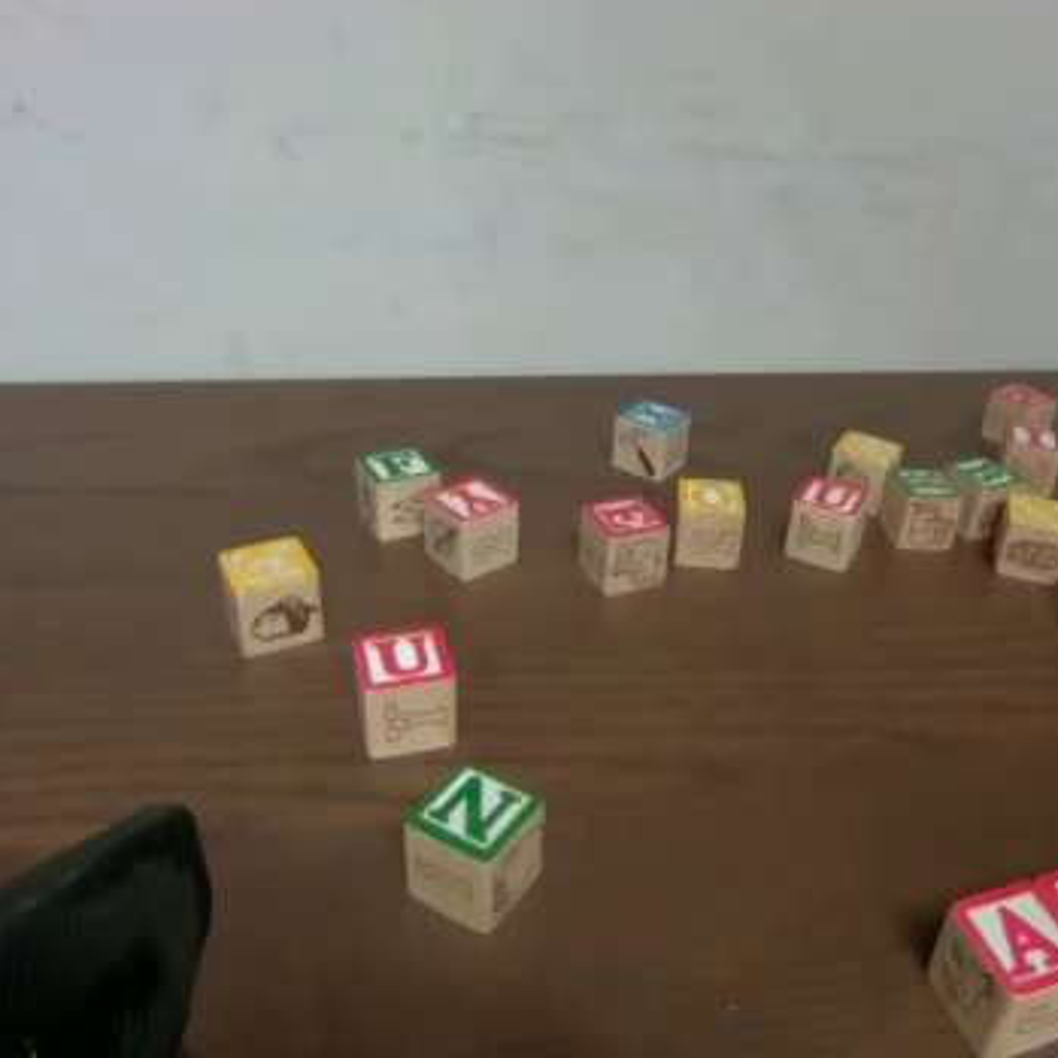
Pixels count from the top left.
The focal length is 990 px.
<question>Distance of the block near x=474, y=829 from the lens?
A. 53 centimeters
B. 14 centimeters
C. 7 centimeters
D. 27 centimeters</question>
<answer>D. 27 centimeters</answer>
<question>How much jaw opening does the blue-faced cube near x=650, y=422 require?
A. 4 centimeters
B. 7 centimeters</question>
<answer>A. 4 centimeters</answer>
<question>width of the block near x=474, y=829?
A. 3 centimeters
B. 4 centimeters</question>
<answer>B. 4 centimeters</answer>
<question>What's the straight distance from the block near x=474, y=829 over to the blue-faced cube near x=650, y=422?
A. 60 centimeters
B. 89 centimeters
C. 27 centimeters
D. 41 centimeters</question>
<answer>C. 27 centimeters</answer>
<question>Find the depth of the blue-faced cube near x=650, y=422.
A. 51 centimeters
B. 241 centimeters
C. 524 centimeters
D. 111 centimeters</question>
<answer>A. 51 centimeters</answer>
